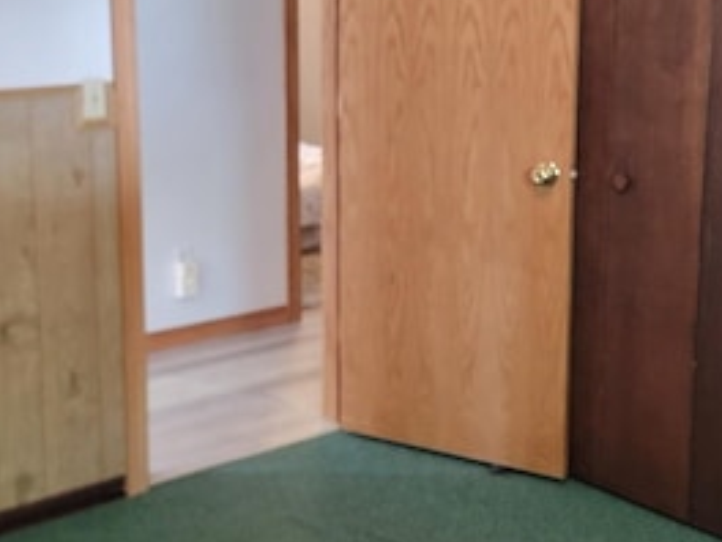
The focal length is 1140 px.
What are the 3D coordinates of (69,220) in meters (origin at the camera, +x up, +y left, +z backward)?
(0.14, 0.79, -3.01)

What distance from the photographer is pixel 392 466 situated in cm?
353

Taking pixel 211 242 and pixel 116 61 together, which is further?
pixel 211 242

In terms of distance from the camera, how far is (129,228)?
314cm

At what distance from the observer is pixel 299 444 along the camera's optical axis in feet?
12.0

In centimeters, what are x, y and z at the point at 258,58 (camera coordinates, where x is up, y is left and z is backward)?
(89, 43, -467)

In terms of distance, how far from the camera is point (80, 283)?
10.1 feet

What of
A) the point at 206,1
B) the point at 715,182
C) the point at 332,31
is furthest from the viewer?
the point at 206,1

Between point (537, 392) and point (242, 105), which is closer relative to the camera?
point (537, 392)

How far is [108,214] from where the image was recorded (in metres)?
3.08

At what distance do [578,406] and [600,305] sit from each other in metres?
0.32

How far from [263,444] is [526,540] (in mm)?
946

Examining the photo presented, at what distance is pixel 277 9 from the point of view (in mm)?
4685

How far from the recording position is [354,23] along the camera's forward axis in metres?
3.43

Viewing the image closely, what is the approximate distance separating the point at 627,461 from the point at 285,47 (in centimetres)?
230

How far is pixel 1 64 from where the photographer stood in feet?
9.23

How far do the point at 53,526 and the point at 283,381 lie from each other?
1293 mm

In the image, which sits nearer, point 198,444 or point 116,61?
point 116,61

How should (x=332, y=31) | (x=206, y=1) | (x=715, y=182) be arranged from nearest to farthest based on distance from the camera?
(x=715, y=182) → (x=332, y=31) → (x=206, y=1)

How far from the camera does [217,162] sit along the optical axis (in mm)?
4639

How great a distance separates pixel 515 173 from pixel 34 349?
1.43 meters

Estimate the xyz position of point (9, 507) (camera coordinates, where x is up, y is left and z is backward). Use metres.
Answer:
(-0.64, 0.95, -3.06)

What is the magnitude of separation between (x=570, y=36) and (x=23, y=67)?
148cm
